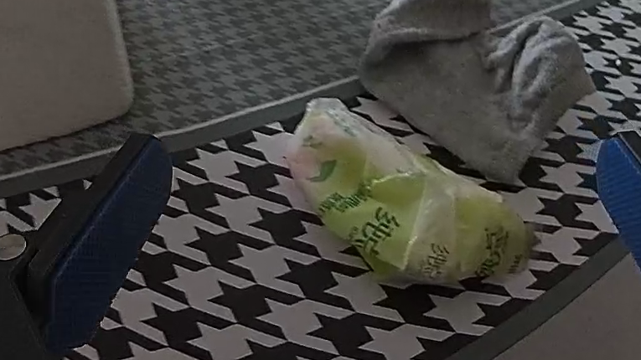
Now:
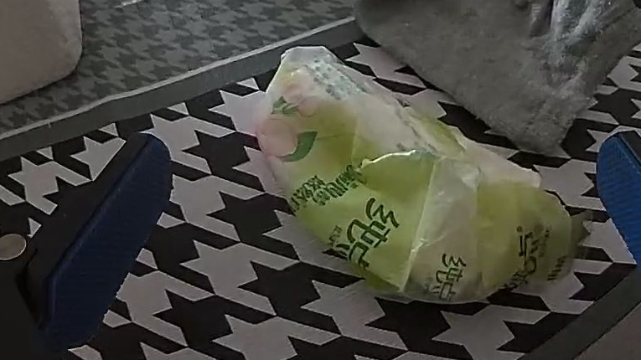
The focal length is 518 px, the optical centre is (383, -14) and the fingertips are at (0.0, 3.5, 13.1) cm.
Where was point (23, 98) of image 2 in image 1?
[82, 131]
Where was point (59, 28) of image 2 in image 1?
[121, 75]
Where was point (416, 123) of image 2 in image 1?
[410, 155]
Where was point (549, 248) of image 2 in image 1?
[509, 246]
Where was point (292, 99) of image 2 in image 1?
[318, 136]
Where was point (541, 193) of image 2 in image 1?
[504, 207]
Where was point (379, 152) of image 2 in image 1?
[384, 174]
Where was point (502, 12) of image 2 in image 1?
[474, 74]
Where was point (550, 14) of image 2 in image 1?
[511, 76]
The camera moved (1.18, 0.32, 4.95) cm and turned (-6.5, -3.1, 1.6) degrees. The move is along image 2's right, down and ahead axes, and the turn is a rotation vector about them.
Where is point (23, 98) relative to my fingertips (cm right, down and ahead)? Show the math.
Same point in image 1: (82, 131)
Lens distortion: too large to triangulate
Depth by eye ≈ 14.6 cm
Right of the camera ≈ -12.6 cm
Down from the camera ≈ 3.9 cm
Offset = (right, down, depth) - fingertips = (-12.6, 3.9, 14.6) - (0.0, 3.5, 13.1) = (-12.6, 0.4, 1.5) cm
If I closed now, would that point be between the fingertips? no
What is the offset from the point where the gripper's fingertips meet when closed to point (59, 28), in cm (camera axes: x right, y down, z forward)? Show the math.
Same point in image 1: (121, 75)
Lens distortion: too large to triangulate
Depth by eye ≈ 14.3 cm
Right of the camera ≈ -10.5 cm
Down from the camera ≈ 1.4 cm
Offset = (right, down, depth) - fingertips = (-10.5, 1.4, 14.3) - (0.0, 3.5, 13.1) = (-10.5, -2.1, 1.2) cm
If I closed now, would that point be between the fingertips? no
